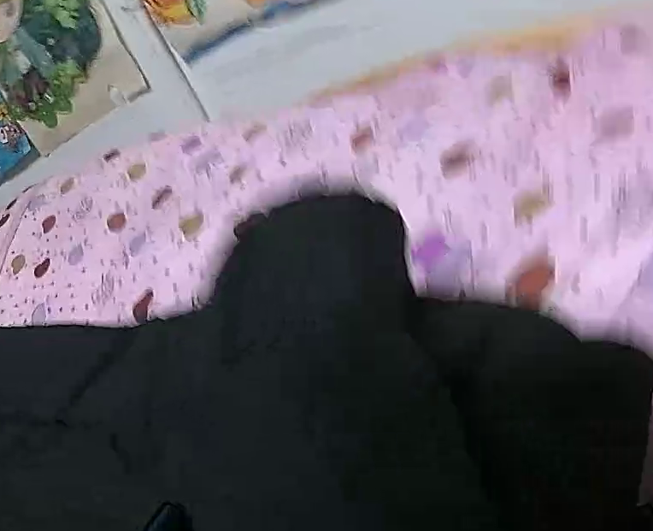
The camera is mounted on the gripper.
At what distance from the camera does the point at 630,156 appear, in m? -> approx. 0.158 meters
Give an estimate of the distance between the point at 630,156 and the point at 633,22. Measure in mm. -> approx. 189 millimeters
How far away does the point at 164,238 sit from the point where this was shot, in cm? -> approx. 32.0 centimeters
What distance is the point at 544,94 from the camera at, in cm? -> approx. 22.8 centimeters
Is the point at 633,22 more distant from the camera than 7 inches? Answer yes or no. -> yes
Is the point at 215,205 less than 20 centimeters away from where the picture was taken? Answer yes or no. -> no
